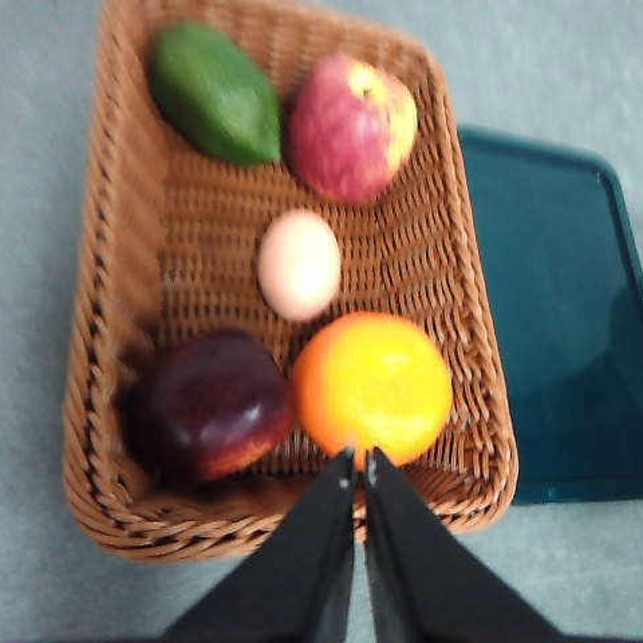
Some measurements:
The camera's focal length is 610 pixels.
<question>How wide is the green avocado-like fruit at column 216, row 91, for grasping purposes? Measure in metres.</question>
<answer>0.056 metres</answer>
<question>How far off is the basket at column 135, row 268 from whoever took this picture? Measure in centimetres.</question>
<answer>28.2 centimetres</answer>
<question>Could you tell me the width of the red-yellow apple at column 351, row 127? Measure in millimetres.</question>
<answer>69 millimetres</answer>
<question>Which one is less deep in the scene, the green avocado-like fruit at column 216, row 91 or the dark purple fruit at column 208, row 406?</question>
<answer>The dark purple fruit</answer>
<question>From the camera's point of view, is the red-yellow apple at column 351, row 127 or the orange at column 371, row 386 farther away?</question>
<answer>The red-yellow apple</answer>
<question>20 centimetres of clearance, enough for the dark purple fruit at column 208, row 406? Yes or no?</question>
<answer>Yes</answer>
